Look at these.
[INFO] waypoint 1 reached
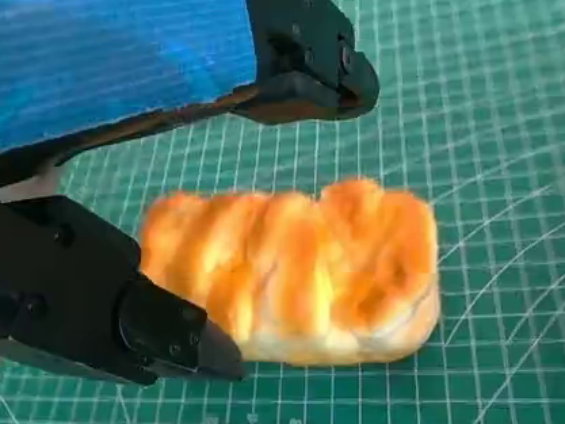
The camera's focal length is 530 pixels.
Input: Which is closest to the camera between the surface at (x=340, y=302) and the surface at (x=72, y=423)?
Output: the surface at (x=340, y=302)
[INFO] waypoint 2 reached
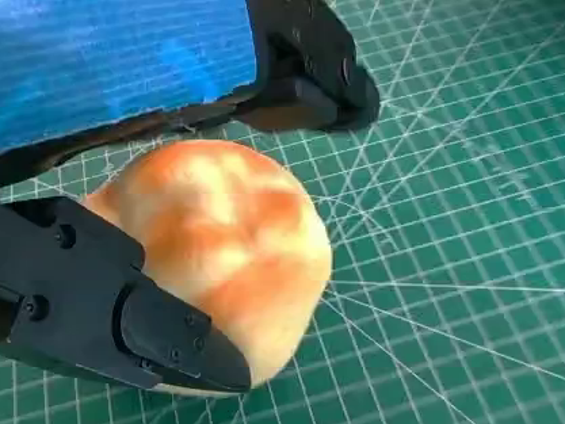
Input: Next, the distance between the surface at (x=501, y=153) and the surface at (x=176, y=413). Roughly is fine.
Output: ~6 in
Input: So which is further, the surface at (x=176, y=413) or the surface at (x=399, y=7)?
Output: the surface at (x=399, y=7)
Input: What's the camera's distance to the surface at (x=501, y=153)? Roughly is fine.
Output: ~8 in
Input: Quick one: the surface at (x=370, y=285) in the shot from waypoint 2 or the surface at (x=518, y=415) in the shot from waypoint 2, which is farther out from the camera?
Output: the surface at (x=370, y=285) in the shot from waypoint 2
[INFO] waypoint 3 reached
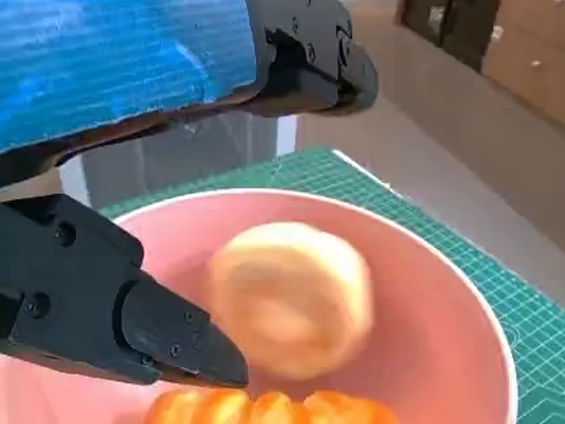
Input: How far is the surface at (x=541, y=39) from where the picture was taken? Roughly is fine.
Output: ~88 in
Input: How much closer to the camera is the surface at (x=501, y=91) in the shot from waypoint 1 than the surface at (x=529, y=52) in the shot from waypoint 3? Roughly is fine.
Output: 81 in
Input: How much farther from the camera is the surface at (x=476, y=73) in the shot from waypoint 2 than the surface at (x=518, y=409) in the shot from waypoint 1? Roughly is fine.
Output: 2 in
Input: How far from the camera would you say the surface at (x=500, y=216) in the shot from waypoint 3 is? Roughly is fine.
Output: ~66 in
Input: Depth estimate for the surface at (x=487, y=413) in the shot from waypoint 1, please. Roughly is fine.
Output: ~7 in
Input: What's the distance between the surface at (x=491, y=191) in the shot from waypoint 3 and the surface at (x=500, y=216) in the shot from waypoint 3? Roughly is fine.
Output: ~6 in
